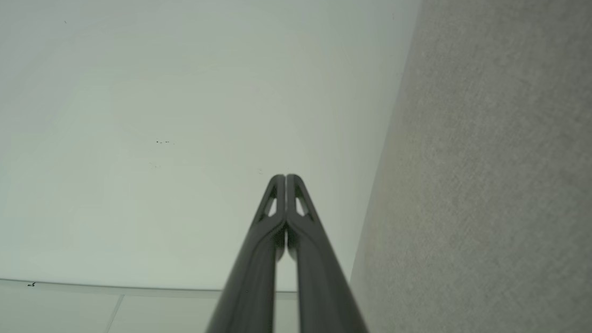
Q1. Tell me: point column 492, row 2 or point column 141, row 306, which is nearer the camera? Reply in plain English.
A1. Point column 492, row 2, it seems.

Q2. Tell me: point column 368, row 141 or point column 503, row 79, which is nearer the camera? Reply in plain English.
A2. Point column 503, row 79, it seems.

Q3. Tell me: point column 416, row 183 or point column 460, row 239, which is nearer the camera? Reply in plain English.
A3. Point column 460, row 239, it seems.

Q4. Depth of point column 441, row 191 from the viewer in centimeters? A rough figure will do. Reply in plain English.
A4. 24 cm, roughly.

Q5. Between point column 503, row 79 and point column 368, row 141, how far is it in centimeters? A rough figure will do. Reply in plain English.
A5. That's roughly 49 cm.

